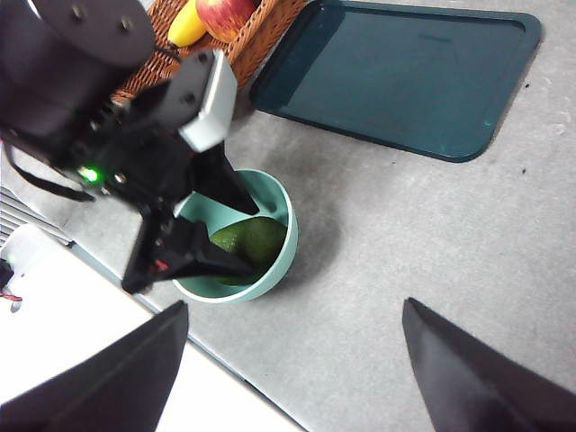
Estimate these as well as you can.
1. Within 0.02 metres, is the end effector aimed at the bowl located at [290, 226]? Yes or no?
No.
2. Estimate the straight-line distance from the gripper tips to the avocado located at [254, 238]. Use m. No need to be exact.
0.21
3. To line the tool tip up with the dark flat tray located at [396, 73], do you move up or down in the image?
up
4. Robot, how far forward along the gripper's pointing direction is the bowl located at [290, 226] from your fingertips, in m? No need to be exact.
0.19
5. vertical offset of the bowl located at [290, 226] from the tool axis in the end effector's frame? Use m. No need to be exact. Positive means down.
+0.05
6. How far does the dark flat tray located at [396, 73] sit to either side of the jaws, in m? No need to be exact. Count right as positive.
+0.10
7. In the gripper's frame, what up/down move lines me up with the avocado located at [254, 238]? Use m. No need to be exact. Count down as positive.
+0.07
